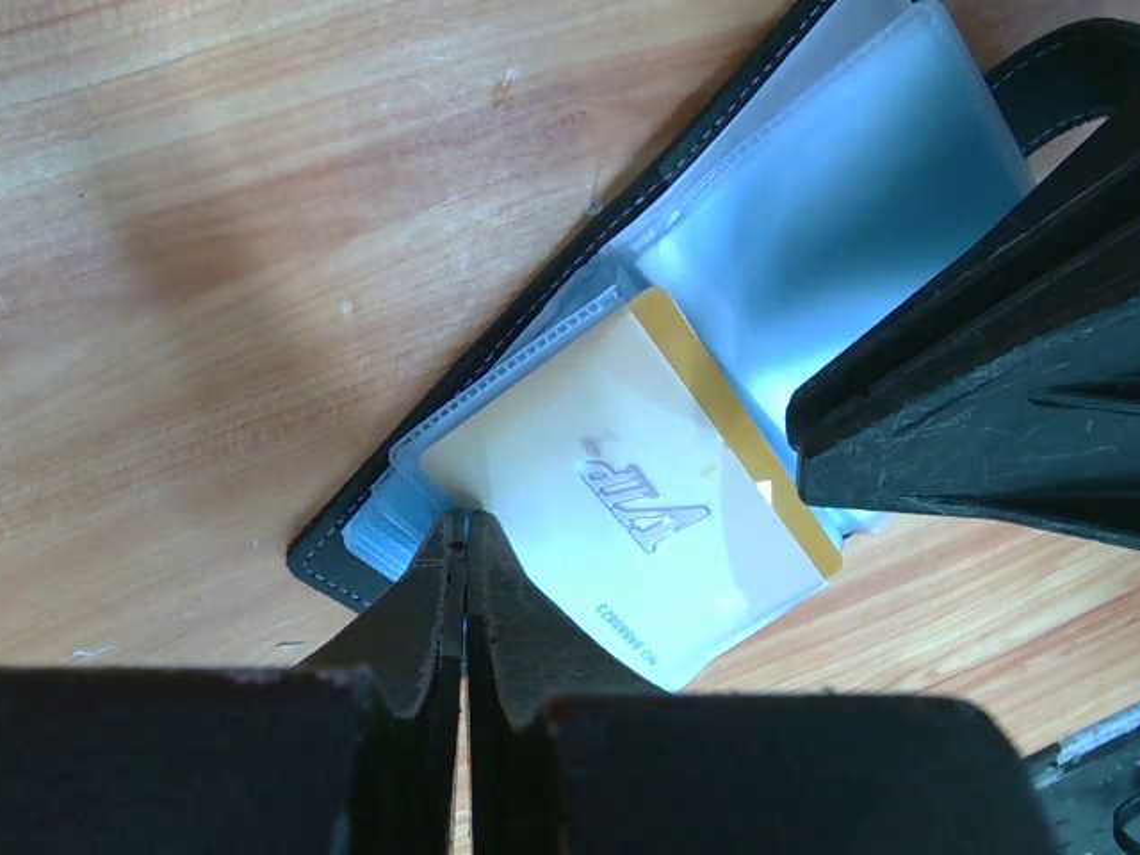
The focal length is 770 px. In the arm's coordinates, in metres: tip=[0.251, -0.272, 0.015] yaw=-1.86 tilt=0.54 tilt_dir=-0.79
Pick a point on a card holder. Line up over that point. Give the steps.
Card holder: pixel (1083, 63)
Where the gripper would land: (452, 504)
Error right in the picture: about 0.112 m
Error up in the picture: about 0.084 m
Picture right, in the arm's axes = (cos(yaw), sin(yaw)) = (cos(-1.86), sin(-1.86)) = (-0.285, -0.958)
Picture up, in the arm's axes = (-sin(yaw), cos(yaw)) = (0.958, -0.285)
Move = error right * picture right + error up * picture up = 0.112 * (-0.285, -0.958) + 0.084 * (0.958, -0.285) = (0.049, -0.131) m
New position = tip + move = (0.251, -0.272) + (0.049, -0.131) = (0.300, -0.403) m
Length of the move = sqrt(0.049^2 + (-0.131)^2) = 0.140 m
Lined up to begin with (within 0.02 m)? 0.140 >= 0.02, so no
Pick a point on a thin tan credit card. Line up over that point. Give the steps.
Thin tan credit card: pixel (617, 462)
Where the gripper would land: (452, 504)
Error right in the picture: about 0.027 m
Error up in the picture: about 0.014 m
Picture right, in the arm's axes = (cos(yaw), sin(yaw)) = (cos(-1.86), sin(-1.86)) = (-0.285, -0.958)
Picture up, in the arm's axes = (-sin(yaw), cos(yaw)) = (0.958, -0.285)
Move = error right * picture right + error up * picture up = 0.027 * (-0.285, -0.958) + 0.014 * (0.958, -0.285) = (0.006, -0.030) m
New position = tip + move = (0.251, -0.272) + (0.006, -0.030) = (0.257, -0.302) m
Length of the move = sqrt(0.006^2 + (-0.030)^2) = 0.031 m
Lined up to begin with (within 0.02 m)? 0.031 >= 0.02, so no
